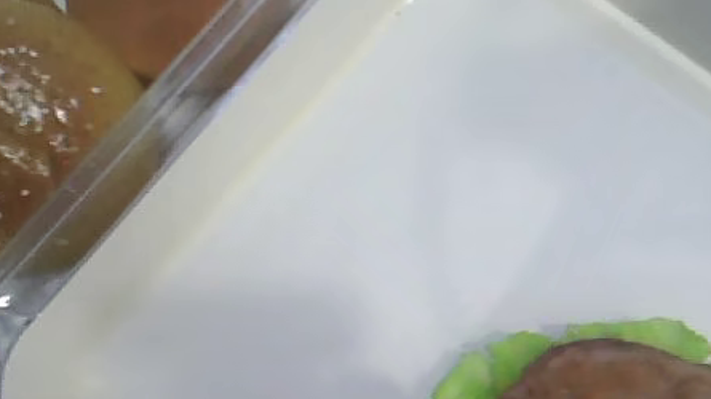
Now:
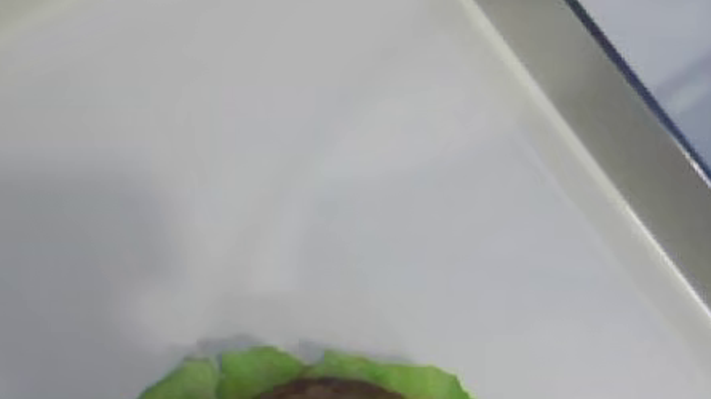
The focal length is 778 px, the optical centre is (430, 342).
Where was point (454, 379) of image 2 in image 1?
[679, 322]
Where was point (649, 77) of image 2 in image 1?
out of view
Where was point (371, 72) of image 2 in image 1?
[545, 95]
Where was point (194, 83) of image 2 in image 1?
[410, 148]
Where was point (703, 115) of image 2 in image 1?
out of view
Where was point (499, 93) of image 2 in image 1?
[658, 78]
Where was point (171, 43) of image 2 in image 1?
[386, 123]
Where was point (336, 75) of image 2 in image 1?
[517, 107]
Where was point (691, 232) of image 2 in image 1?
out of view
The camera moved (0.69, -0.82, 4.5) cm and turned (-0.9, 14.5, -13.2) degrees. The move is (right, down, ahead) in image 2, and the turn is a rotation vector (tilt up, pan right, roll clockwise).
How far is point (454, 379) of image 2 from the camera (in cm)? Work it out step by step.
In image 1: (679, 322)
Lens distortion: small
With the camera's turn undone = (679, 322) rotated by (0.9, -14.5, 13.2) degrees = (475, 344)
Disparity in y = 344 - 379 = -35 px
Pixels from centre = 344 - 342 = 2 px
Depth = (focal length × move down - pixels from centre × move ahead) / disparity = (778 × (-0.82) - 2 × 4.5) / (-35) = (-637.96 - 9) / (-35) = -646.96 / (-35) = 18.5 cm
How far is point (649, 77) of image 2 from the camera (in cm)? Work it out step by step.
In image 1: out of view, so can't triangulate
Depth by eye ≈ 21.3 cm
